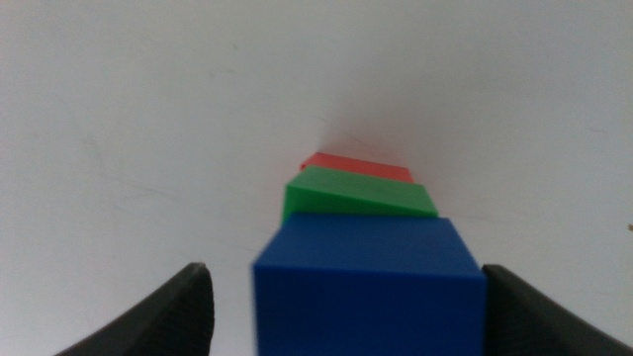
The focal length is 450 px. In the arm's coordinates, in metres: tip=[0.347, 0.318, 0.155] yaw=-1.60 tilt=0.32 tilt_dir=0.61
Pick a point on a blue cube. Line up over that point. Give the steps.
Blue cube: at (370, 281)
Where the gripper would land: (341, 296)
Gap right in the picture: about 0.008 m
Gap up in the picture: about 0.006 m
Picture right, in the arm's axes = (cos(yaw), sin(yaw)) = (cos(-1.60), sin(-1.60)) = (-0.029, -1.000)
Picture up, in the arm's axes = (-sin(yaw), cos(yaw)) = (1.000, -0.029)
Move = gap right * picture right + gap up * picture up = 0.008 * (-0.029, -1.000) + 0.006 * (1.000, -0.029) = (0.006, -0.008) m
Goal = tip + move = (0.347, 0.318) + (0.006, -0.008) = (0.353, 0.310) m
Distance to move = sqrt(0.006^2 + (-0.008)^2) = 0.010 m
Lined up before moving (within 0.02 m)? 0.010 < 0.02, so yes
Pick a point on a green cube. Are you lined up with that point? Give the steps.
Green cube: at (326, 191)
Where the gripper would land: (341, 296)
Gap right in the picture: about -0.012 m
Gap up in the picture: about 0.022 m
Picture right, in the arm's axes = (cos(yaw), sin(yaw)) = (cos(-1.60), sin(-1.60)) = (-0.029, -1.000)
Picture up, in the arm's axes = (-sin(yaw), cos(yaw)) = (1.000, -0.029)
Move = gap right * picture right + gap up * picture up = -0.012 * (-0.029, -1.000) + 0.022 * (1.000, -0.029) = (0.022, 0.011) m
Goal = tip + move = (0.347, 0.318) + (0.022, 0.011) = (0.369, 0.329) m
Distance to move = sqrt(0.022^2 + 0.011^2) = 0.025 m
Lined up (within 0.02 m)? 0.025 >= 0.02, so no
